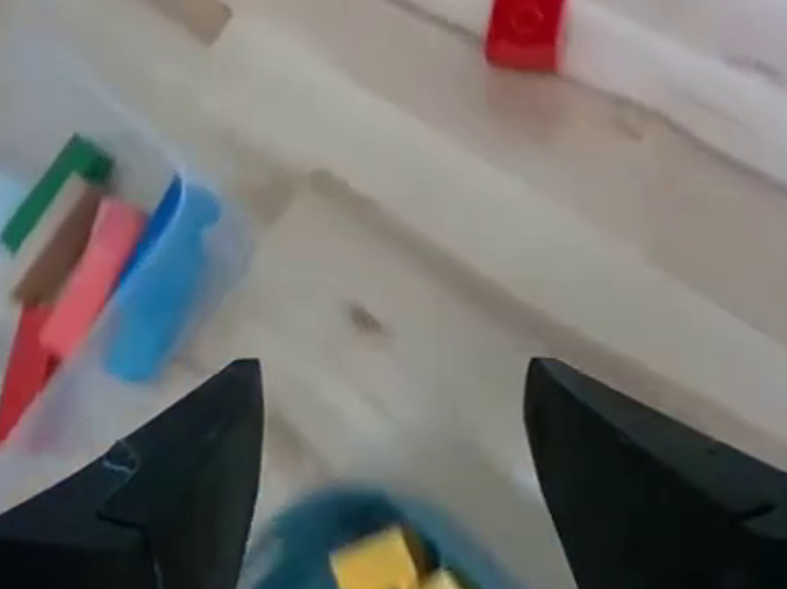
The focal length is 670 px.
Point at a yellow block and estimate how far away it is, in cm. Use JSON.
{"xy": [375, 563], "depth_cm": 26.0}
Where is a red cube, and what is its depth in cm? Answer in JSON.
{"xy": [528, 15], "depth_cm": 29.2}
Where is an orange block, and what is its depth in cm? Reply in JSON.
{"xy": [119, 221], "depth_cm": 32.9}
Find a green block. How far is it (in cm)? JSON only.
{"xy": [84, 160], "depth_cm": 35.5}
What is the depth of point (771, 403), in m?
0.257
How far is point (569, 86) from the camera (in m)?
0.303
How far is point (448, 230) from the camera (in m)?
0.309
